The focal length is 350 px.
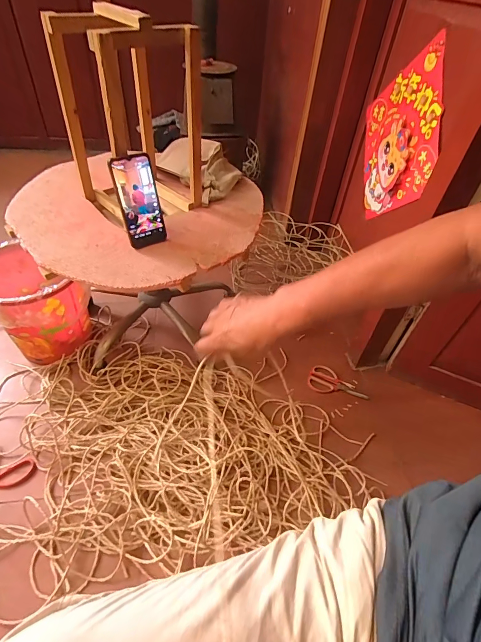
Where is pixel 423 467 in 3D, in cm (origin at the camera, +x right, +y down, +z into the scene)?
(43.9, 35.1, 83.5)

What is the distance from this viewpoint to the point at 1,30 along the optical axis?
4.544ft

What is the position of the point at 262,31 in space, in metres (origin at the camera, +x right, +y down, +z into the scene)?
(0.080, -1.073, 1.296)

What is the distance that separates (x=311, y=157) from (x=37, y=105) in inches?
52.09

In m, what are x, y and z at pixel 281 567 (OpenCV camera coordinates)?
(0.035, 0.215, 0.303)

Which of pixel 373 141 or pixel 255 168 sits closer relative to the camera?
pixel 373 141

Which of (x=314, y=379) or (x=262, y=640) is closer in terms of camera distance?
(x=262, y=640)

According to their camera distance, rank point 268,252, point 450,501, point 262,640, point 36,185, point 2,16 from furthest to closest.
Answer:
point 2,16
point 268,252
point 36,185
point 450,501
point 262,640

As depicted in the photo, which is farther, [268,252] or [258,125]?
[258,125]

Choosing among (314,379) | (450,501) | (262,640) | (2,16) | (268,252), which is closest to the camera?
(262,640)

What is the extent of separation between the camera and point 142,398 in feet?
2.842

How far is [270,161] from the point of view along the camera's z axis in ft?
5.140

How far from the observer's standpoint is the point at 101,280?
629mm

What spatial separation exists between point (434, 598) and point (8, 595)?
70.8 centimetres

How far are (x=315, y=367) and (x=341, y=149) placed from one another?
2.667ft

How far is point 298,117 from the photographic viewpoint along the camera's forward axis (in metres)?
1.253

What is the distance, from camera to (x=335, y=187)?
4.449 ft

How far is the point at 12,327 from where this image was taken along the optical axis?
0.811 meters

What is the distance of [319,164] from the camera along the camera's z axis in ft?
4.241

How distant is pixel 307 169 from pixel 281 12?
0.527 metres

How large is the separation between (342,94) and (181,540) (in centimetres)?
127.3

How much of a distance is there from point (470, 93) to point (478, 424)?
78.2 centimetres

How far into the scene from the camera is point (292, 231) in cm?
119.6
